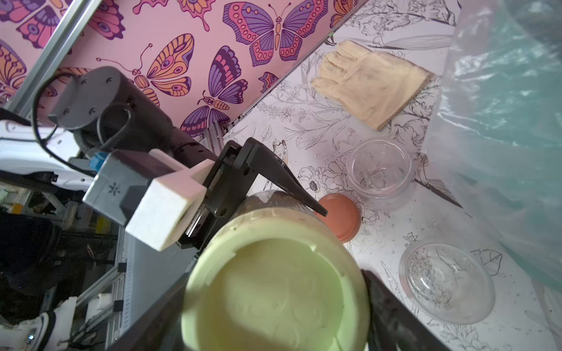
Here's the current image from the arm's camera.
How close are the fingertips to the brown lid, distance-wise?
Answer:
27.7 cm
